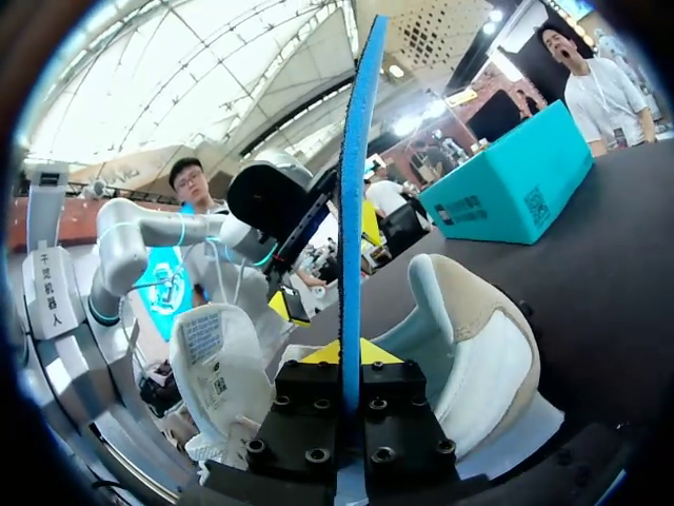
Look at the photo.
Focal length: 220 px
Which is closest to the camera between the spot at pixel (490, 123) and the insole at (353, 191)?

The insole at (353, 191)

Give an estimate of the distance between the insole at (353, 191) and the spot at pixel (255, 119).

20.9 feet

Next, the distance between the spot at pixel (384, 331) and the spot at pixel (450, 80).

23.3 feet

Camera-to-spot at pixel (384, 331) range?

1.1 feet

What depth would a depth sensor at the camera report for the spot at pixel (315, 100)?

16.6 feet

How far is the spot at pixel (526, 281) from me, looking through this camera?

0.6 feet

